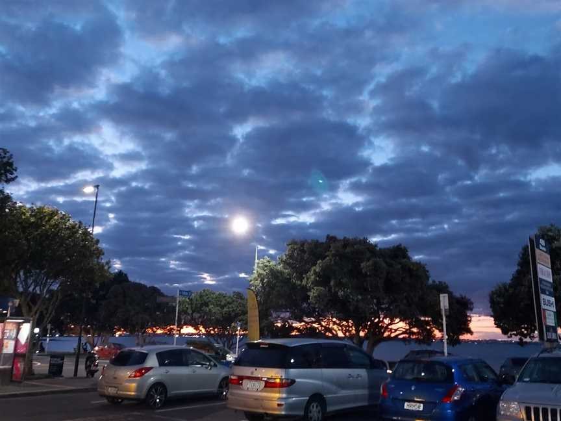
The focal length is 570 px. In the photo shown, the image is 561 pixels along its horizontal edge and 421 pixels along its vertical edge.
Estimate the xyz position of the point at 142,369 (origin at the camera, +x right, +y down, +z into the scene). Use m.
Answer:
(-3.68, 4.23, 15.07)

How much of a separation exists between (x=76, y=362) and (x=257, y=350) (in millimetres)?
16589

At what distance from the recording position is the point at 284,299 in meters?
34.4

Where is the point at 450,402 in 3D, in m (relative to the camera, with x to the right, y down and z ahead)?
(3.05, 3.45, 10.16)

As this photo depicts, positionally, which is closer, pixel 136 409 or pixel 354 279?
pixel 136 409

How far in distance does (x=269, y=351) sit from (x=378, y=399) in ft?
10.9

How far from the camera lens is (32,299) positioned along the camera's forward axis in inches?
1121

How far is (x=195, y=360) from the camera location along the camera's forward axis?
1659cm

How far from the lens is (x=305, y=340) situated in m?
12.7

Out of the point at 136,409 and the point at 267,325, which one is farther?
the point at 267,325

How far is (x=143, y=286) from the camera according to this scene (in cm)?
6138

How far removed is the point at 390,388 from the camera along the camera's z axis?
11.1 m

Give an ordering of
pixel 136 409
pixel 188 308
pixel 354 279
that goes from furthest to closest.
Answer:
pixel 188 308 → pixel 354 279 → pixel 136 409

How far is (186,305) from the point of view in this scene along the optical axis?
6306 centimetres

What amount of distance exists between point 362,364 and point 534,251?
675 cm

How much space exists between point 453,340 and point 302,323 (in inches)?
510

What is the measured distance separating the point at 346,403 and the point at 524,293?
24313 millimetres

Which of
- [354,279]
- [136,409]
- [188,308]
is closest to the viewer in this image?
[136,409]

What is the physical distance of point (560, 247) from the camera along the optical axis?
102 feet

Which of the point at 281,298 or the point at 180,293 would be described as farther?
the point at 281,298

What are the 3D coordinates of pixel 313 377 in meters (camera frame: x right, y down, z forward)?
(0.69, 3.53, 11.95)

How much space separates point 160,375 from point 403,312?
1942 centimetres

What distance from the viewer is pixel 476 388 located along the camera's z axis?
1074 cm
